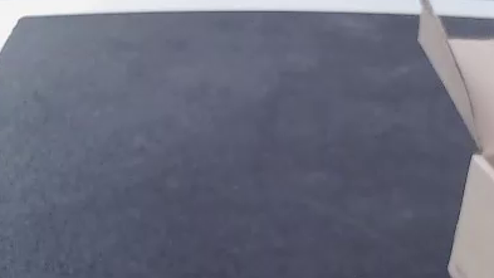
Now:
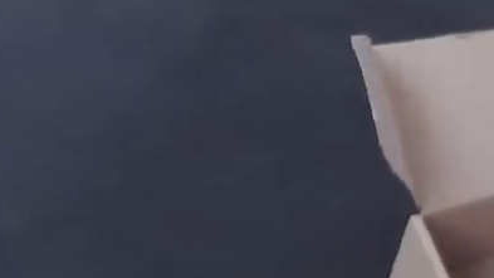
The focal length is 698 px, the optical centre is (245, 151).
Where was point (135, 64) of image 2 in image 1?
[192, 110]
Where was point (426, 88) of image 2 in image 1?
[478, 71]
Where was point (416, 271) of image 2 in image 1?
[481, 216]
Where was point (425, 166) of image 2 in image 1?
[483, 121]
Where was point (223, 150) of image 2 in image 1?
[277, 168]
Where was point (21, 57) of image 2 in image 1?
[80, 97]
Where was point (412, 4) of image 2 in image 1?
hidden
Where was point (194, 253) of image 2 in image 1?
[244, 236]
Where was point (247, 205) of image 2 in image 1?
[300, 206]
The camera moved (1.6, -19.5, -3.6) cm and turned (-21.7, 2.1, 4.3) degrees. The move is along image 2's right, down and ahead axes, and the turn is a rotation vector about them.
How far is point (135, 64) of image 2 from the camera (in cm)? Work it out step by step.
In image 1: (192, 110)
Lens distortion: small
Corrected for the turn = (192, 110) rotated by (21.7, -2.1, -4.3) degrees = (145, -170)
Shift in y = -170 - 64 = -234 px
Pixels from centre = -170 - 151 = -321 px
Depth = (focal length * move down - pixels from centre * move ahead) / shift = (698 * (-19.5) - (-321) * (-3.6)) / (-234) = (-13611 - 1155.6) / (-234) = -14766.6 / (-234) = 63.1 cm
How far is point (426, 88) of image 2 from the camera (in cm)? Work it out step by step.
In image 1: (478, 71)
Lens distortion: too large to triangulate
Depth by eye ≈ 45.2 cm
